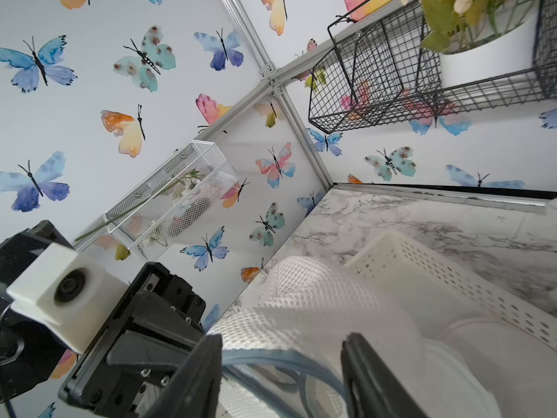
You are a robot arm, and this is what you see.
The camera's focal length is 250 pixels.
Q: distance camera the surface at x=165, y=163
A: I'd say 59.7 cm.
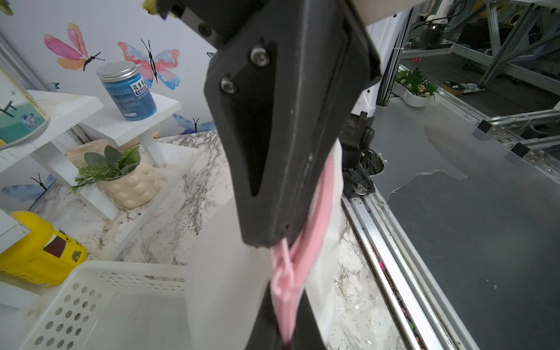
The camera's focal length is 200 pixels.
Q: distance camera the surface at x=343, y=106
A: I'd say 6.4 cm.
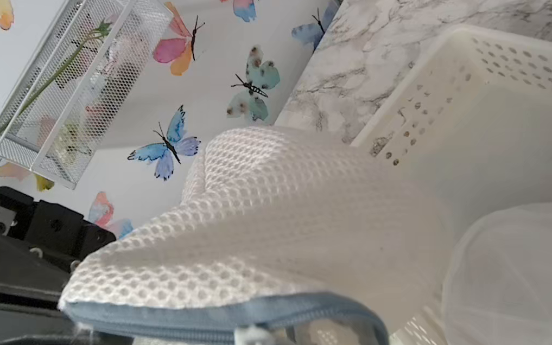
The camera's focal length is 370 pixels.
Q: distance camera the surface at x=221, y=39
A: I'd say 70.7 cm.
